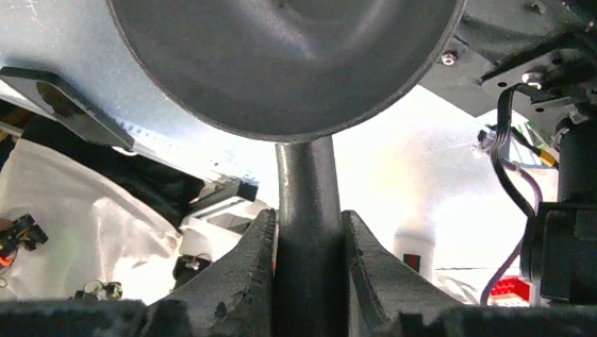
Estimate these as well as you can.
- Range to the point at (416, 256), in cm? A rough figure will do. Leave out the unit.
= 71
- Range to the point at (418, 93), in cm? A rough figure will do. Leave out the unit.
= 35
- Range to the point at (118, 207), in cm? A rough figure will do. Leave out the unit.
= 89
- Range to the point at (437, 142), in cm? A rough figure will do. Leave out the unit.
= 42
